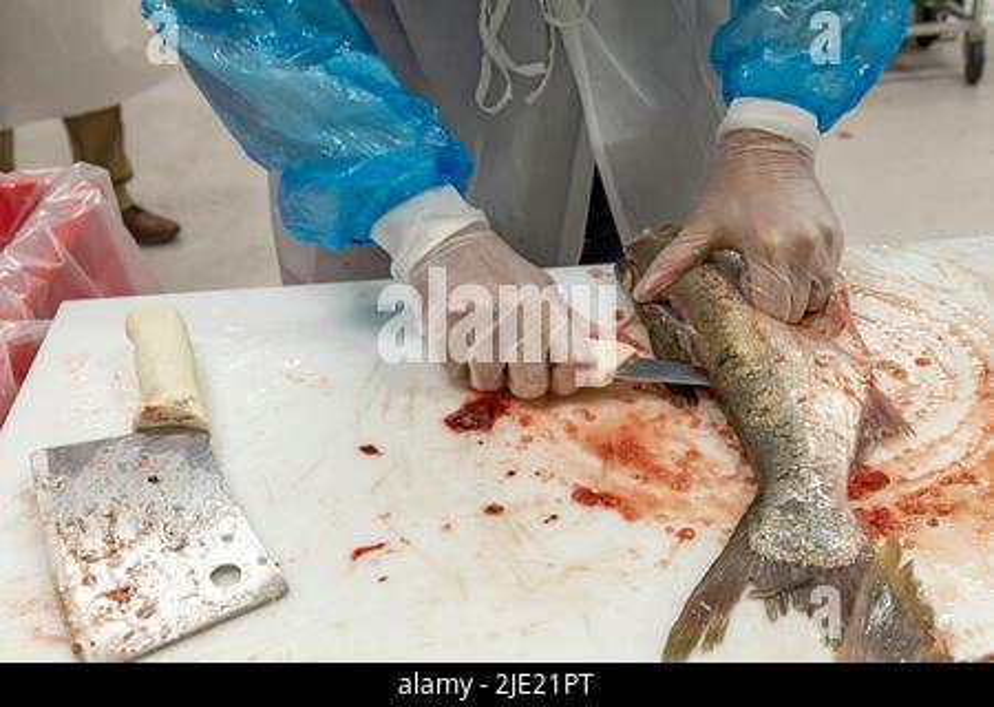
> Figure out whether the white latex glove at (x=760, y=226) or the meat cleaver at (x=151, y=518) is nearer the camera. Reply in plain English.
Pretty sure it's the meat cleaver.
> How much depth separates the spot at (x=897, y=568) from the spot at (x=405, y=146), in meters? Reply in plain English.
Roughly 0.23 m.
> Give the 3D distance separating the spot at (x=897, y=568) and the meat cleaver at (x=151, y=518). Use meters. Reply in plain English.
Straight line: 0.54 m.
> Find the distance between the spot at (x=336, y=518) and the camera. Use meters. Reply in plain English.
Maybe 1.26 m.
